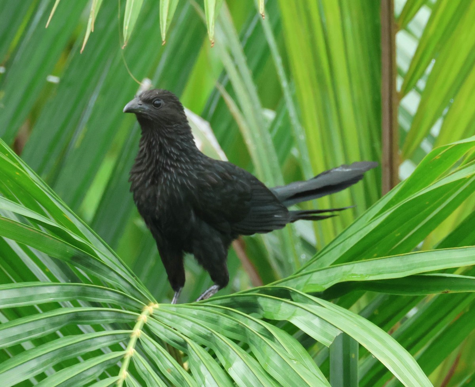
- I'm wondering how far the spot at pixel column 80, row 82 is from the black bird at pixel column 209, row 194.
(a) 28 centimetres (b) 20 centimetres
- (b)
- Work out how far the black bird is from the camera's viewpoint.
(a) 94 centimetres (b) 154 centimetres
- (a)
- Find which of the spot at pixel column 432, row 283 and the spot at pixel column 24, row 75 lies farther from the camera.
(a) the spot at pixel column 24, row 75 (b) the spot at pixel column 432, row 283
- (a)
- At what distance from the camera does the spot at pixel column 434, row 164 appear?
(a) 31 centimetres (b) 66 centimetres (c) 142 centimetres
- (b)
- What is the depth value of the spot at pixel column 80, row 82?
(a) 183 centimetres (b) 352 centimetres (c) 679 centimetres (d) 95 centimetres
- (d)
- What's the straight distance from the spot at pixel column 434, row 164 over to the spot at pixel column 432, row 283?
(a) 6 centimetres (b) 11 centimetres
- (b)
